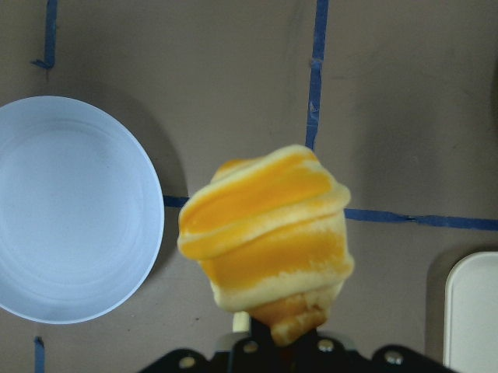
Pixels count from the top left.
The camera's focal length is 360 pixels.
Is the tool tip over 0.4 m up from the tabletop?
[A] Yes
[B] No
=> B
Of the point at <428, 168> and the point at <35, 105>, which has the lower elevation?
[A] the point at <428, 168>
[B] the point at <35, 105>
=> A
